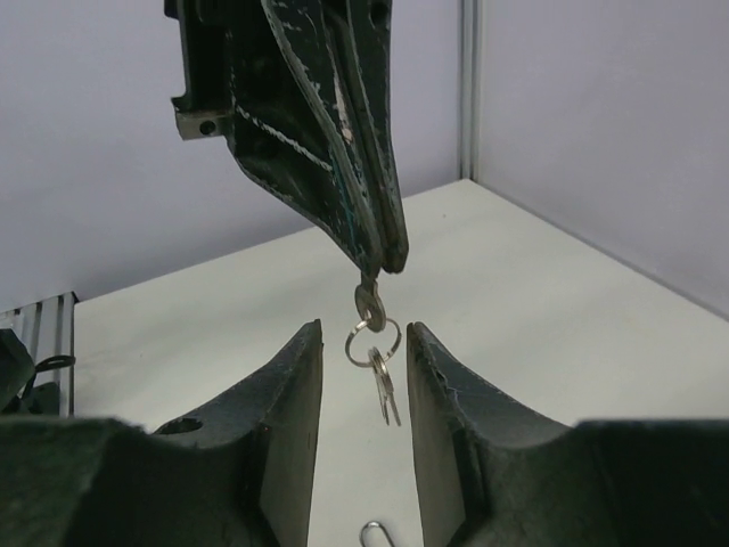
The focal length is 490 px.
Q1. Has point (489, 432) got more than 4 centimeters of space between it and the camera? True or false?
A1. True.

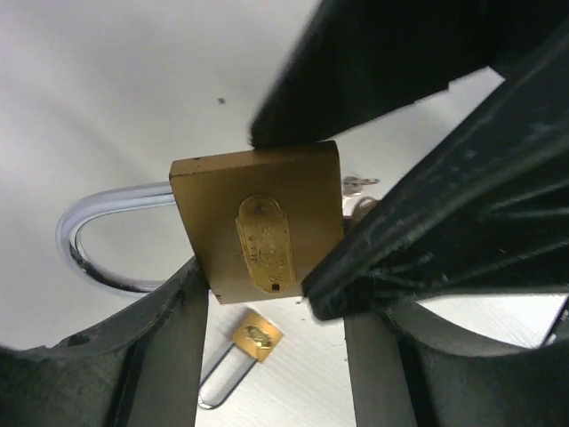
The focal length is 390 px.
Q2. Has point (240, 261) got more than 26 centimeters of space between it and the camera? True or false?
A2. False.

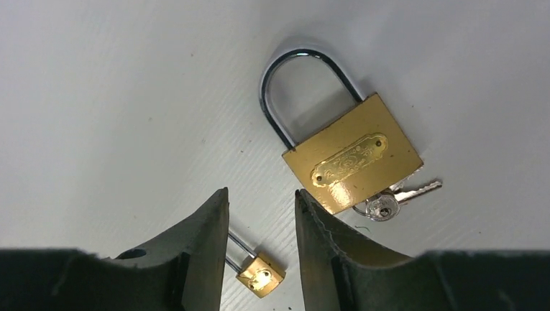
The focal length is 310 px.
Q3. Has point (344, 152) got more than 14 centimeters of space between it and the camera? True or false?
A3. True.

